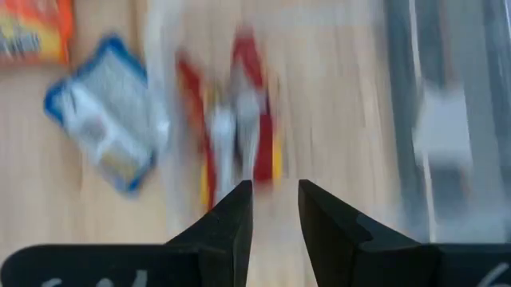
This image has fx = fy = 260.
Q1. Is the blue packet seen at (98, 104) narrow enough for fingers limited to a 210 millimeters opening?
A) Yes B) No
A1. A

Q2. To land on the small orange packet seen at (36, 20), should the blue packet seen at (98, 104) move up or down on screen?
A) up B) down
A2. A

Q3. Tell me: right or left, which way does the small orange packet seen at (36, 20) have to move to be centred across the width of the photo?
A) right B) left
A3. A

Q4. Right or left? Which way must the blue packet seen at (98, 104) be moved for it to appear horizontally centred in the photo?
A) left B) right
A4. B

